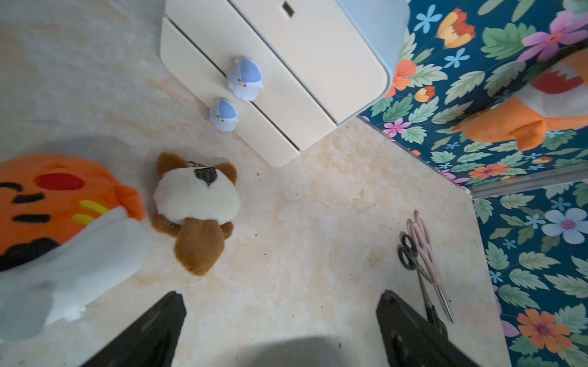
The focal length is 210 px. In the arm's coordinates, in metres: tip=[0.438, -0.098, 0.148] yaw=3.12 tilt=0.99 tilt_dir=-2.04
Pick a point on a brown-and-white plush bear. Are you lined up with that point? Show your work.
Brown-and-white plush bear: at (197, 196)
Spot straight below the gripper: (209, 287)
Gap right in the picture ~ -0.029 m
Gap up in the picture ~ 0.068 m
Picture right, in the arm's axes = (cos(yaw), sin(yaw)) = (cos(3.12), sin(3.12)) = (-1.000, 0.022)
Picture up, in the arm's axes = (-sin(yaw), cos(yaw)) = (-0.022, -1.000)
Move = gap right * picture right + gap up * picture up = -0.029 * (-1.000, 0.022) + 0.068 * (-0.022, -1.000) = (0.028, -0.069) m
Goal = tip + move = (0.438, -0.098) + (0.028, -0.069) = (0.466, -0.167) m
Distance to move = sqrt(0.028**2 + (-0.069)**2) = 0.074 m
Lined up (within 0.02 m)? 0.074 >= 0.02, so no
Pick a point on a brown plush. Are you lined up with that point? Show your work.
Brown plush: at (201, 236)
Spot straight below the gripper: (209, 287)
Gap right in the picture ~ -0.022 m
Gap up in the picture ~ 0.039 m
Picture right, in the arm's axes = (cos(yaw), sin(yaw)) = (cos(3.12), sin(3.12)) = (-1.000, 0.022)
Picture up, in the arm's axes = (-sin(yaw), cos(yaw)) = (-0.022, -1.000)
Move = gap right * picture right + gap up * picture up = -0.022 * (-1.000, 0.022) + 0.039 * (-0.022, -1.000) = (0.021, -0.039) m
Goal = tip + move = (0.438, -0.098) + (0.021, -0.039) = (0.459, -0.137) m
Distance to move = sqrt(0.021**2 + (-0.039)**2) = 0.044 m
Lined up (within 0.02 m)? 0.044 >= 0.02, so no
